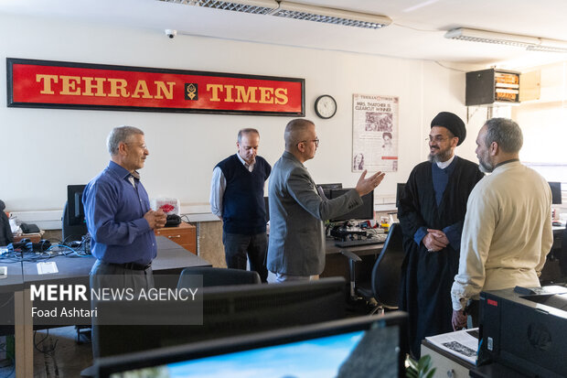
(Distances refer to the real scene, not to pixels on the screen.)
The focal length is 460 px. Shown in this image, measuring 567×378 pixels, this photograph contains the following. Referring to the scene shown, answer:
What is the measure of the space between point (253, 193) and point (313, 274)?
5.18 ft

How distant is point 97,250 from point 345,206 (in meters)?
1.29

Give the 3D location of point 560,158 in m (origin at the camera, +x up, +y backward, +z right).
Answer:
(0.43, -6.54, 3.93)

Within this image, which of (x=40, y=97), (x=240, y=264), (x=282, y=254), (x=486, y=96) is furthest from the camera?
(x=486, y=96)

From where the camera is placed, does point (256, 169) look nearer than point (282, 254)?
No

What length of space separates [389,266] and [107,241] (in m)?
2.09

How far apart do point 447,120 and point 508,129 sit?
70 centimetres

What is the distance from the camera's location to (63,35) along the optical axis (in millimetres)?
4629

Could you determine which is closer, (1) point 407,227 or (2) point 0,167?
(1) point 407,227

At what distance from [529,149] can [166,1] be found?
580 centimetres

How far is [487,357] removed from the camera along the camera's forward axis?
1518mm

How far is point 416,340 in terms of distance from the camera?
279 cm

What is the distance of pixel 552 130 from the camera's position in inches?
263

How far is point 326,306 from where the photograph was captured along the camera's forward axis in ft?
3.44

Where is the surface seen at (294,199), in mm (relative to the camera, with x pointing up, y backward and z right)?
(-54, -2486, 62)

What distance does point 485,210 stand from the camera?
74.9 inches

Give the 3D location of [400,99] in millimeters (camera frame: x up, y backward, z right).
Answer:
(1263, -6496, 1644)

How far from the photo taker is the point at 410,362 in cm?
120

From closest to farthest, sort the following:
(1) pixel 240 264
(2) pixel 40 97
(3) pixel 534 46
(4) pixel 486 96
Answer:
1. (1) pixel 240 264
2. (2) pixel 40 97
3. (3) pixel 534 46
4. (4) pixel 486 96

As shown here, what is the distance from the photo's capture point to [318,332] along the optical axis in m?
0.73

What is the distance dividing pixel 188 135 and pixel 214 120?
36cm

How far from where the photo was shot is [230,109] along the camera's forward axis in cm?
542

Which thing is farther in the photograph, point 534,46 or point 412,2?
point 534,46
